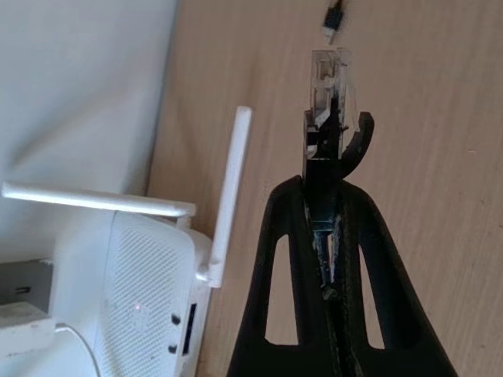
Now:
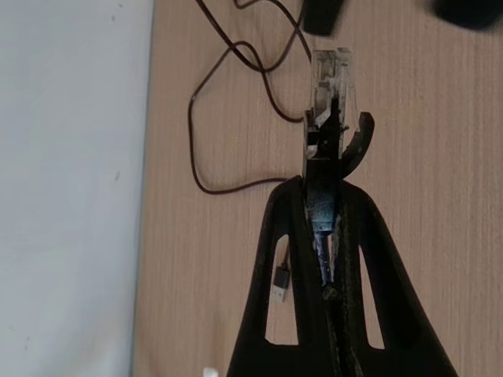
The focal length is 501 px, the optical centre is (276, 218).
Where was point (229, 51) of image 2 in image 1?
out of view
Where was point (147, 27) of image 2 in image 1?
out of view
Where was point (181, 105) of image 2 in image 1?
out of view
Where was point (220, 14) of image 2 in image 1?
out of view
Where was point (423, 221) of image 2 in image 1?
out of view
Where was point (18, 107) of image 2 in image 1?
out of view
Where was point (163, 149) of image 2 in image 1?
out of view
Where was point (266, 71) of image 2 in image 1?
out of view
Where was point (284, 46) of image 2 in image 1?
out of view
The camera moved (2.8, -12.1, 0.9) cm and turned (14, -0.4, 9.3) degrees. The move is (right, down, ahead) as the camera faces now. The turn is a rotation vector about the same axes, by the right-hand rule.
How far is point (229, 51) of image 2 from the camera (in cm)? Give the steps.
In image 1: out of view, so can't triangulate
Estimated depth ≈ 55.0 cm
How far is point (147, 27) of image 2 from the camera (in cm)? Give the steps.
In image 1: out of view, so can't triangulate
Estimated depth ≈ 54.3 cm
